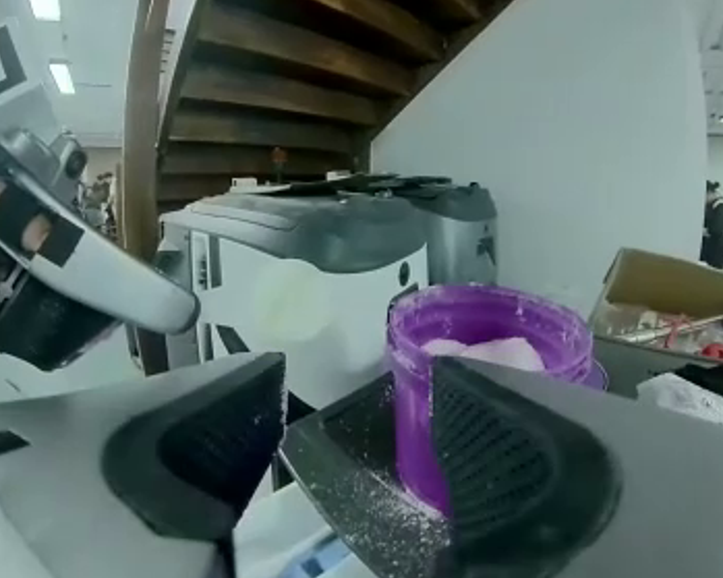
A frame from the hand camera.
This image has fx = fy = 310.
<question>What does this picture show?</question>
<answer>A gripper's two dark-padded jaws are in front of an open tub of white material, with bulky machines behind it.</answer>
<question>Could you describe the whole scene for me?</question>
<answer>A gripper reaches towards a round tub holding something white, with white specks scattered on the dark surface beside it. Large grey and white machines stand behind, beneath a wooden staircase next to a pale wall. An open cardboard box of assorted items sits to the right.</answer>
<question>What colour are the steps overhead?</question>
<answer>Dark brown</answer>
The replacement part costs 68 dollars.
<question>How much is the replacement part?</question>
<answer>The replacement part costs 68 dollars.</answer>
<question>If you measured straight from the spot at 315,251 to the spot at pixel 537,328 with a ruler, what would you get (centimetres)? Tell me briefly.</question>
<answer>36.6 cm or so.</answer>
